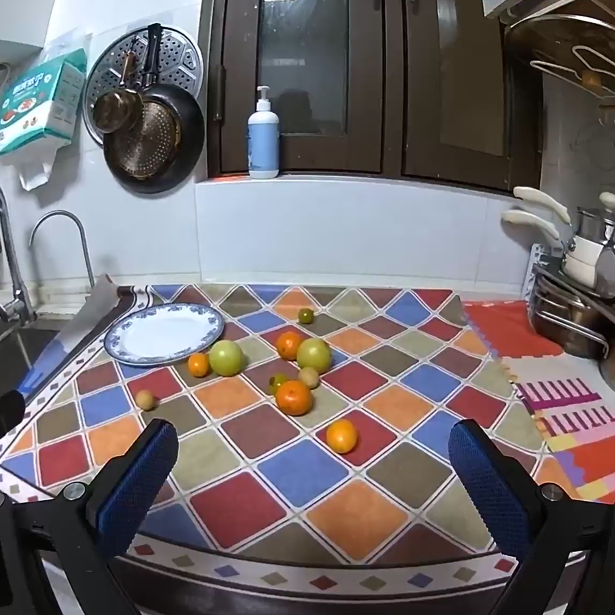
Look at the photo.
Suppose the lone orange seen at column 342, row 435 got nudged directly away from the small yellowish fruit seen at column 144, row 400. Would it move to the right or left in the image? right
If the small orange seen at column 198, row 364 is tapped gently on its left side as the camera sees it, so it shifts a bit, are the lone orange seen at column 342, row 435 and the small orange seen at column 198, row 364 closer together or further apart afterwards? closer together
